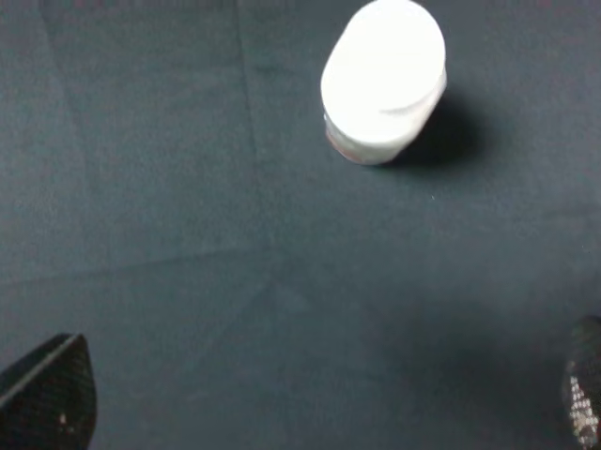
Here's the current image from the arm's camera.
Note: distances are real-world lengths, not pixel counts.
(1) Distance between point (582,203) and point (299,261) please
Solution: approximately 6.7 inches
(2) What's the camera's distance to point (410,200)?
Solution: approximately 13.4 inches
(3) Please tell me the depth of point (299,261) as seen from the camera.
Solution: approximately 13.7 inches
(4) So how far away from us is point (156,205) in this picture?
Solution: approximately 13.8 inches
